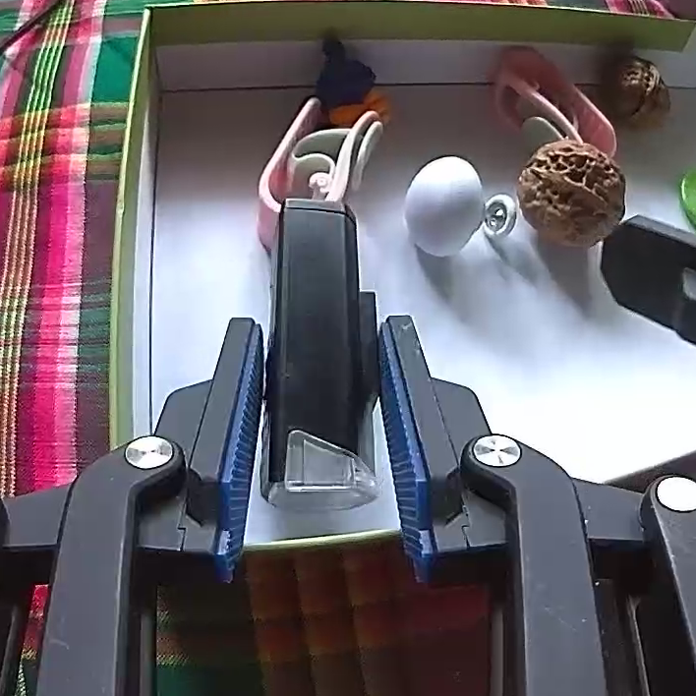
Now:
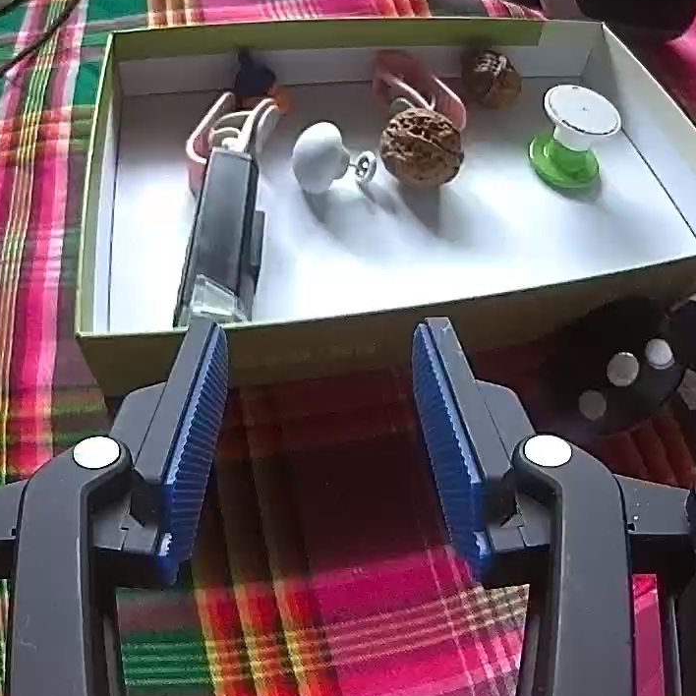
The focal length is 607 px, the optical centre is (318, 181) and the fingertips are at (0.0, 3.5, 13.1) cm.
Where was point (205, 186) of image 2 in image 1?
[287, 249]
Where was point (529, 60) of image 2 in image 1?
[671, 68]
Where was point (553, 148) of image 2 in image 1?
out of view
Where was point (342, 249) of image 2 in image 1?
[473, 337]
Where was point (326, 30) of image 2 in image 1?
[434, 16]
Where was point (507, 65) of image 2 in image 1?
[659, 79]
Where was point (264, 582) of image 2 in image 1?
out of view
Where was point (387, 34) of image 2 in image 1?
[512, 26]
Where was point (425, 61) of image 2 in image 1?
[560, 65]
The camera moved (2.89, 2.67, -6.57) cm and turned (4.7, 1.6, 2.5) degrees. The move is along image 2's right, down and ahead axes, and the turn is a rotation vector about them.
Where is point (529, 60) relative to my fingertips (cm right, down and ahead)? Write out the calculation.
Same point in image 1: (671, 68)
Lens distortion: too large to triangulate
Estimated depth: about 28.7 cm
Right of the camera: about 10.5 cm
Down from the camera: about -6.1 cm
From the fingertips = (right, down, depth) - fingertips = (10.5, -6.1, 28.7) - (0.0, 3.5, 13.1) = (10.5, -9.6, 15.6) cm
Would the fingertips close on that exact spot? no
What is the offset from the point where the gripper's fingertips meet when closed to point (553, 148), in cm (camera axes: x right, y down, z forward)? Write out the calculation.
Same point in image 1: out of view, so can't triangulate
Estimated depth: about 24.2 cm
Right of the camera: about 9.9 cm
Down from the camera: about -1.4 cm
From the fingertips = (right, down, depth) - fingertips = (9.9, -1.4, 24.2) - (0.0, 3.5, 13.1) = (9.9, -4.9, 11.1) cm
Would the fingertips close on that exact spot? no
